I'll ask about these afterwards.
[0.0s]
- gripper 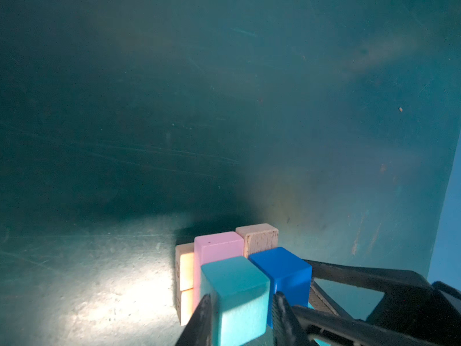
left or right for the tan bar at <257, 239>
right

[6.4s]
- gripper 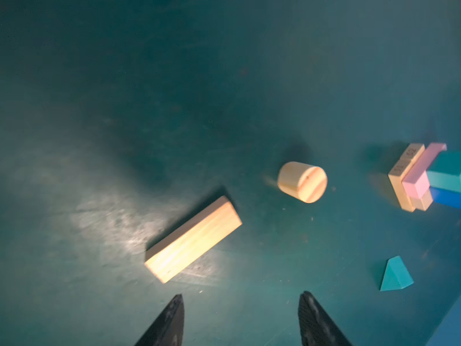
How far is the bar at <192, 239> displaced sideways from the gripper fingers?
left: 4cm

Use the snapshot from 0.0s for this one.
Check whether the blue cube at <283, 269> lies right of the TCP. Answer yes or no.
yes

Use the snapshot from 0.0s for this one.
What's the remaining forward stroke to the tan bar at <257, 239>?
approx. 4cm

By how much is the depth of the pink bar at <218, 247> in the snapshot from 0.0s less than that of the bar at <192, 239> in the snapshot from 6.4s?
3cm

